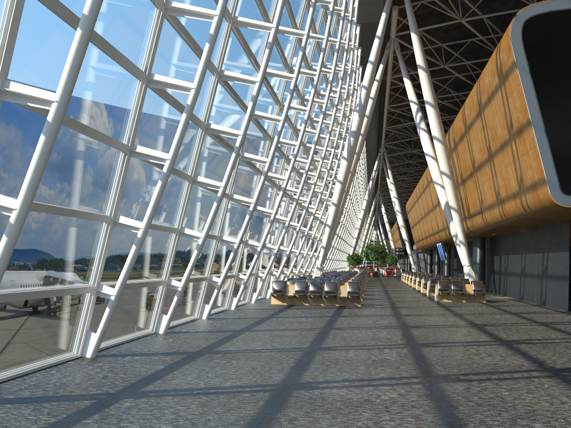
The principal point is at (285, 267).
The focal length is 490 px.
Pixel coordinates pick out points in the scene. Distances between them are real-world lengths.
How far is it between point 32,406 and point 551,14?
1495cm

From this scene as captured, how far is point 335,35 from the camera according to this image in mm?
21439

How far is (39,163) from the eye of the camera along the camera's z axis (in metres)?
4.82

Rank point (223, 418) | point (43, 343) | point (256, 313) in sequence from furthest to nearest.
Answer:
point (256, 313)
point (43, 343)
point (223, 418)

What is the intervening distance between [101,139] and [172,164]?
1078 mm

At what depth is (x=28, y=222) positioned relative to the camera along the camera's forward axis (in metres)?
5.95

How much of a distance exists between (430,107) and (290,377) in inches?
776

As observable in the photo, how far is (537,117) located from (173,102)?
9.76m

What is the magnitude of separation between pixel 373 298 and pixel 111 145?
16.0m

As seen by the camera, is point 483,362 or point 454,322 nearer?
point 483,362

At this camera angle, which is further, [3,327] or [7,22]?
[3,327]

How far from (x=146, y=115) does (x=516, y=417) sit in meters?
6.75

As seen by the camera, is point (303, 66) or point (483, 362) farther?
point (303, 66)

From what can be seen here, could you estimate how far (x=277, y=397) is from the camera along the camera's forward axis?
5527mm

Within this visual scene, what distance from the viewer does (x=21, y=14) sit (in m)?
4.95

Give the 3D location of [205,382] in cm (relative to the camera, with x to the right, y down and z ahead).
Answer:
(-101, 145, 621)

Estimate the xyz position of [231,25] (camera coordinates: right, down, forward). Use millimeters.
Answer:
(-1114, -4951, 10075)

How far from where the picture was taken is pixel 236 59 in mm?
11066

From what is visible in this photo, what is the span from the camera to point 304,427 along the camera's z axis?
454cm

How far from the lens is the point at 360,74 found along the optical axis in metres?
30.9

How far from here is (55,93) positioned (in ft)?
15.9

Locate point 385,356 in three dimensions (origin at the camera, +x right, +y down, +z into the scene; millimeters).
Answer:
(1641, 1460, 8058)

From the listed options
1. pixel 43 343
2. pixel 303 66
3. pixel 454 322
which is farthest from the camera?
pixel 303 66
